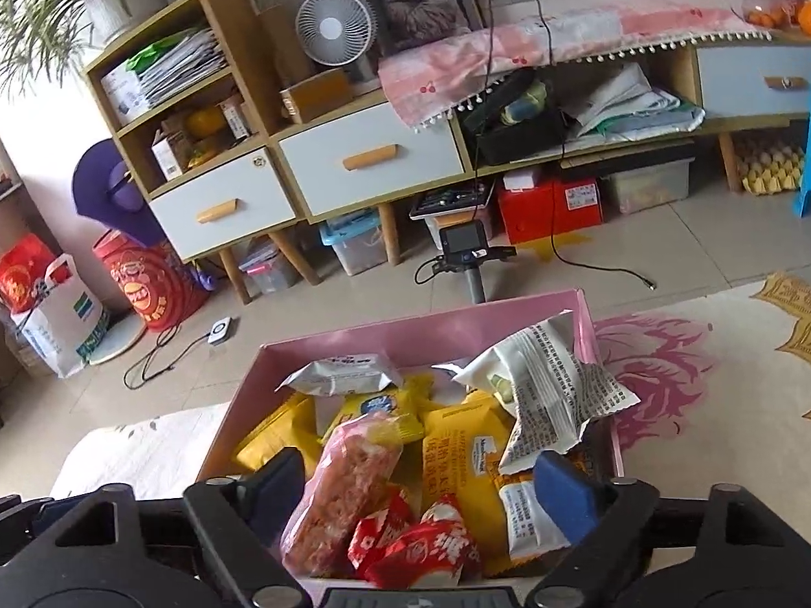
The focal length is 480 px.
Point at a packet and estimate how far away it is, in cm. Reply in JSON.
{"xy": [554, 394], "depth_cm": 22.0}
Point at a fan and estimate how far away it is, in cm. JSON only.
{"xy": [334, 21], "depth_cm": 87.2}
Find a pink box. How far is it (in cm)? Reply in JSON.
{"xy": [460, 333], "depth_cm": 34.3}
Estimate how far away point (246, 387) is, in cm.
34.7
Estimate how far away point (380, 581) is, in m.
0.164
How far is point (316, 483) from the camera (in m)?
0.216
